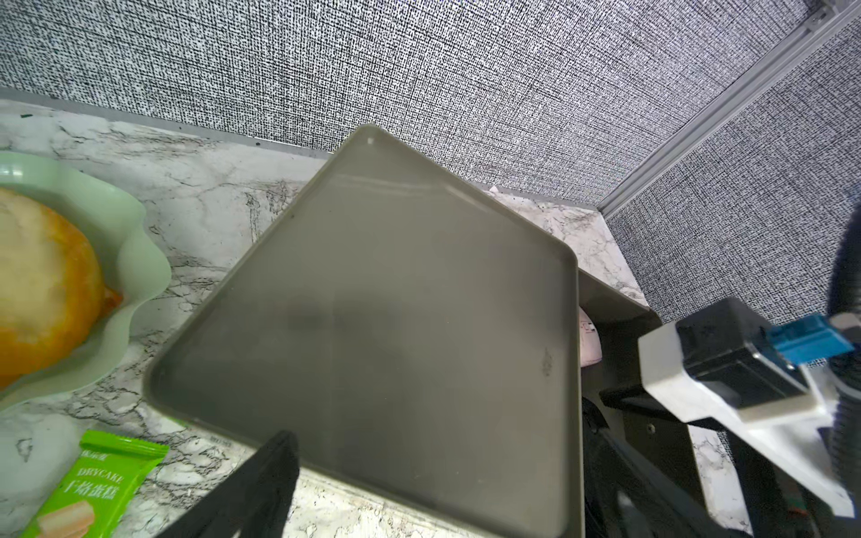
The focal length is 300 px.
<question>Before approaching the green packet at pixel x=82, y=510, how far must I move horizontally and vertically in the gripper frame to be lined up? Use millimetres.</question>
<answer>Left 244 mm, down 144 mm.</answer>
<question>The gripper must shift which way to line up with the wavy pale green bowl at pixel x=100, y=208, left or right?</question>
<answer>Left.</answer>
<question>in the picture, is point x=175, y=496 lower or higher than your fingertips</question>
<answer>Lower.</answer>
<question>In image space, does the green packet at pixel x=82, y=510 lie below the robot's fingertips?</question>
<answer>Yes.</answer>
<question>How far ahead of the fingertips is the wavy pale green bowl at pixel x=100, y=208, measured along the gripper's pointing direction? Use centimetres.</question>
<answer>20.0 cm.</answer>
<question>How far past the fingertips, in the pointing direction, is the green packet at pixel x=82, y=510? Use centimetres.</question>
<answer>5.3 cm.</answer>
